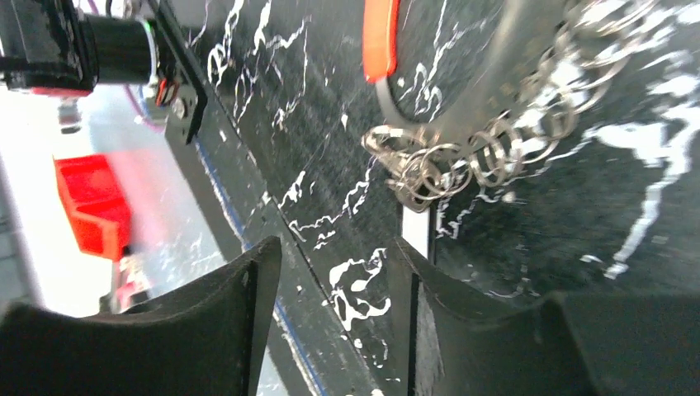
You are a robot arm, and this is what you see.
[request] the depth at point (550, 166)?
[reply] 13.1 centimetres
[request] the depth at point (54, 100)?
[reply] 72.4 centimetres
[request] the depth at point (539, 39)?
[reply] 12.5 centimetres
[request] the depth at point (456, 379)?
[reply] 6.3 centimetres
